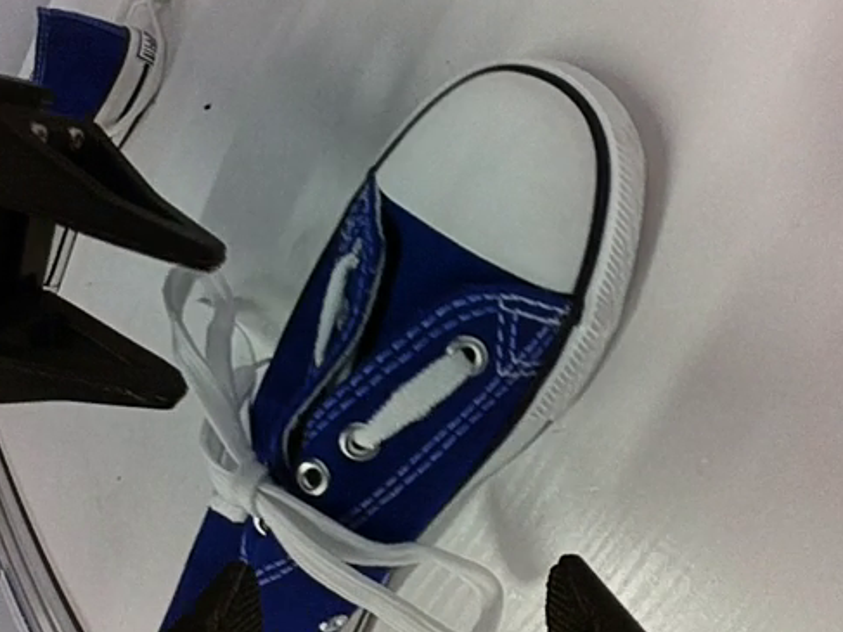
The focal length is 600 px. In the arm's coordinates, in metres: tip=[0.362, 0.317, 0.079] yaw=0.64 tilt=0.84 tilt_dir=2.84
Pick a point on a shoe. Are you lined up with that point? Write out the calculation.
Shoe: at (454, 321)
Spot straight below the gripper: (568, 502)
Error right in the picture ≈ -0.011 m
Error up in the picture ≈ 0.049 m
Picture right, in the arm's axes = (cos(yaw), sin(yaw)) = (cos(0.64), sin(0.64)) = (0.802, 0.597)
Picture up, in the arm's axes = (-sin(yaw), cos(yaw)) = (-0.597, 0.802)
Move = error right × picture right + error up × picture up = -0.011 × (0.802, 0.597) + 0.049 × (-0.597, 0.802) = (-0.038, 0.033) m
Target = tip + move = (0.362, 0.317) + (-0.038, 0.033) = (0.324, 0.350) m
Length of the move = √((-0.038)² + 0.033²) = 0.050 m
Lined up (within 0.02 m)? 0.050 ≥ 0.02, so no
